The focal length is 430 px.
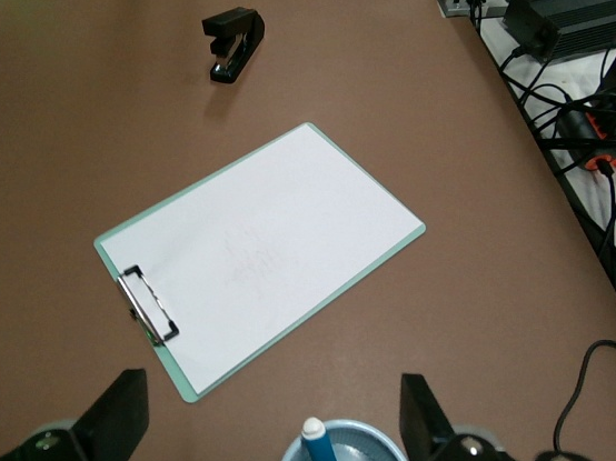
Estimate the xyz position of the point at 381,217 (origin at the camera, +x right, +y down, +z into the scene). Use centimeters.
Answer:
(8.5, -1.5, 49.6)

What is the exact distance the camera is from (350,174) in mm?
530

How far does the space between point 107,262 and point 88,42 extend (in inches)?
17.01

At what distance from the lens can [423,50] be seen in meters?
0.669

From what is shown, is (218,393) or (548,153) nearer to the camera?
(218,393)

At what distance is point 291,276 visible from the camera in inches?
17.89

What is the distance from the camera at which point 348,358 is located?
40.9 cm

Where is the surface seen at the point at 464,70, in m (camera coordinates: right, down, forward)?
(0.235, -0.241, 0.643)

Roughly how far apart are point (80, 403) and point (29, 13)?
0.701m

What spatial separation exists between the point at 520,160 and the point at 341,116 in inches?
9.40

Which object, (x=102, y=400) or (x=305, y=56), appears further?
(x=305, y=56)

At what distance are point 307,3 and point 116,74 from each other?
0.347 metres

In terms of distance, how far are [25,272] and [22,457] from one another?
433 millimetres

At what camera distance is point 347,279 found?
0.452 metres

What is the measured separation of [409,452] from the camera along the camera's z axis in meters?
0.136

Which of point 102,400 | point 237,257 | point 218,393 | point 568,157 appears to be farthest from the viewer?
point 568,157

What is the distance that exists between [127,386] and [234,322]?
29.5cm

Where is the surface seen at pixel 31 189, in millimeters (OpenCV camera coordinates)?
(-341, -51, 525)

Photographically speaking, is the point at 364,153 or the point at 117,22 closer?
the point at 364,153

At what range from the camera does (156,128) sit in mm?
581

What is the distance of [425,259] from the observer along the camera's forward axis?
0.467 meters

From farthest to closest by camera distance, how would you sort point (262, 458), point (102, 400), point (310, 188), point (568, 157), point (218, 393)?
point (568, 157), point (310, 188), point (218, 393), point (262, 458), point (102, 400)

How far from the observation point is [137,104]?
0.607 meters
